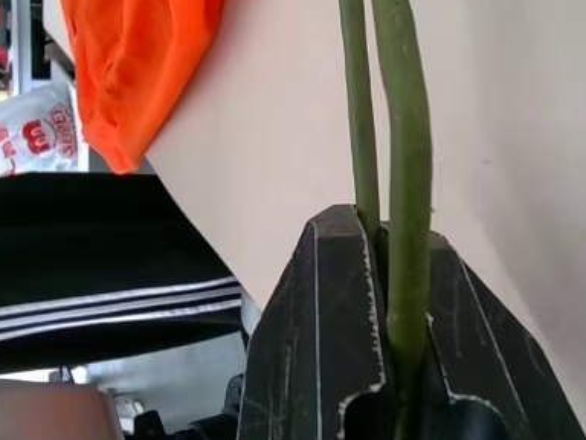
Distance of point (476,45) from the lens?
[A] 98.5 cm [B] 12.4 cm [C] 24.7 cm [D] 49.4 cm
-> [B]
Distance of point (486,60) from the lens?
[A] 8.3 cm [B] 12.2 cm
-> [B]
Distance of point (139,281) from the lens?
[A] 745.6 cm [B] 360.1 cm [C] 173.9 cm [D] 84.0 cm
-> [D]
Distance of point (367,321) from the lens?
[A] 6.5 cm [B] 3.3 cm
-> [A]
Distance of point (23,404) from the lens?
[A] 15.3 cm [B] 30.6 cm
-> [B]
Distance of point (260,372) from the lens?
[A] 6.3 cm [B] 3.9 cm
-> [A]
